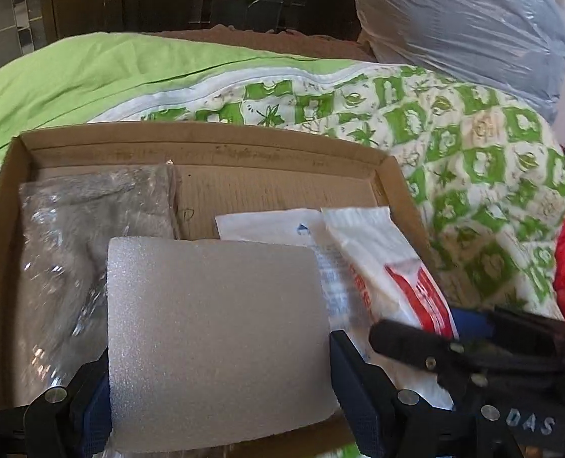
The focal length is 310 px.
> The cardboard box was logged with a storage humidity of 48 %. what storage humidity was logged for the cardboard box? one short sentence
The cardboard box's logged storage humidity is 48 %.
> Quick one: depth of the flat white packet near (270,230)? Answer in a sentence.
That's 8.1 in.
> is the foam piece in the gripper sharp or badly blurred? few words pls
Reasonably sharp
> Estimate depth: the white foam block near (217,343). Answer in a sentence.
The white foam block near (217,343) sits about 3.6 in away.
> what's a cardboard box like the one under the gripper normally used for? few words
Packing and shipping items
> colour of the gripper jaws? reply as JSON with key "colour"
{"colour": "black"}
> For this image, determine the depth of the green-and-white quilt near (487,172). Tell me briefly.
Roughly 9.6 in.
